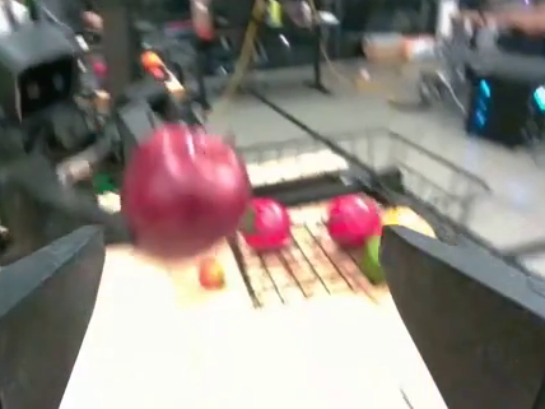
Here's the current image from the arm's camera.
Fingertips to the dark red apple at (185,185): how far? Measure in centimetres. Format: JSON
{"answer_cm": 6.3}
